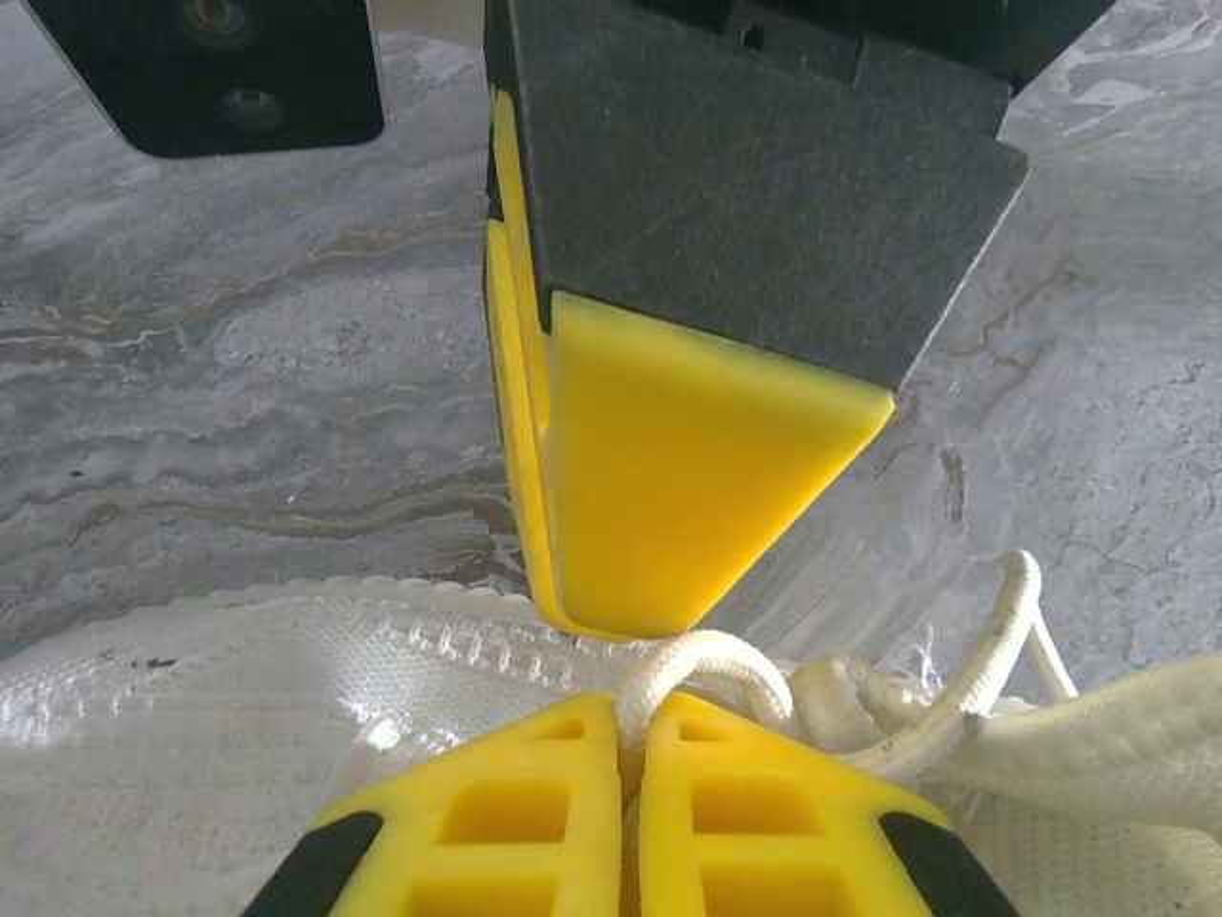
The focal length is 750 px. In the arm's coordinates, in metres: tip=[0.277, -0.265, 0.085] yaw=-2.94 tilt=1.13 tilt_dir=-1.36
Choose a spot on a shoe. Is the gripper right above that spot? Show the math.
Shoe: pixel (180, 736)
Going straight down, the gripper lands at: (630, 741)
Offset right in the image ≈ -0.083 m
Offset up in the image ≈ 0.014 m
Image right, in the arm's axes = (cos(yaw), sin(yaw)) = (cos(-2.94), sin(-2.94)) = (-0.980, -0.200)
Image up, in the arm's axes = (-sin(yaw), cos(yaw)) = (0.200, -0.980)
Move = offset right · image right + offset up · image up = -0.083 · (-0.980, -0.200) + 0.014 · (0.200, -0.980) = (0.084, 0.003) m
Target = tip + move = (0.277, -0.265) + (0.084, 0.003) = (0.361, -0.262) m
Length of the move = √(0.084² + 0.003²) = 0.084 m
Lined up (within 0.02 m)? 0.084 ≥ 0.02, so no
